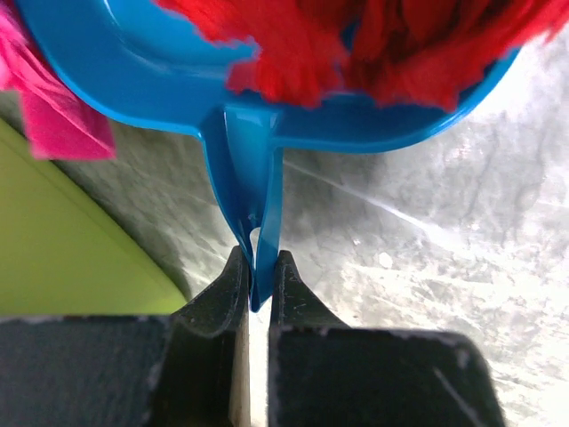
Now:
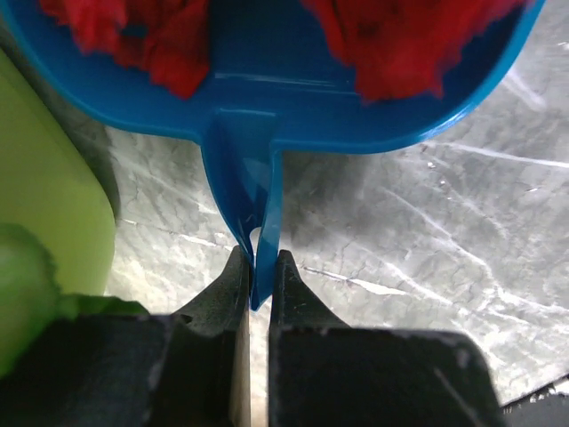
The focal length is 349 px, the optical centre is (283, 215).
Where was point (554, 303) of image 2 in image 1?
[541, 374]
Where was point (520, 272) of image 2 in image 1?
[501, 351]
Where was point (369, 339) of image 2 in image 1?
on the gripper
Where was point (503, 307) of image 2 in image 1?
[499, 374]
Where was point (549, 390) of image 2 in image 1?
out of view
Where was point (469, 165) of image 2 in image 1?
[433, 286]
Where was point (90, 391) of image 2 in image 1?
on the gripper
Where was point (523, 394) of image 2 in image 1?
out of view
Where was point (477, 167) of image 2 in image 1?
[439, 287]
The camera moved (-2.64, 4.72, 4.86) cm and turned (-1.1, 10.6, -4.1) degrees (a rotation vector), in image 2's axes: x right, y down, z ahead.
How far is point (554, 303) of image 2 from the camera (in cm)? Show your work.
Same point in image 1: (541, 374)
Lens distortion: small
With the camera's turn undone = (541, 374) rotated by (1.1, -10.6, 4.1) degrees = (441, 364)
Disparity in x = 441 - 554 = -113 px
Pixels from centre = 441 - 283 = 158 px
Depth = (focal length × move right - pixels from centre × move ahead) / disparity = (349 × (-2.64) - 158 × 4.86) / (-113) = (-921.36 - 767.88) / (-113) = -1689.24 / (-113) = 14.9 cm
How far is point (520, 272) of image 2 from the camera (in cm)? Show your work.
Same point in image 1: (501, 351)
Lens distortion: small
With the camera's turn undone = (501, 351) rotated by (1.1, -10.6, 4.1) degrees = (410, 344)
Disparity in x = 410 - 520 = -110 px
Pixels from centre = 410 - 283 = 127 px
Depth = (focal length × move right - pixels from centre × move ahead) / disparity = (349 × (-2.64) - 127 × 4.86) / (-110) = (-921.36 - 617.22) / (-110) = -1538.58 / (-110) = 14.0 cm
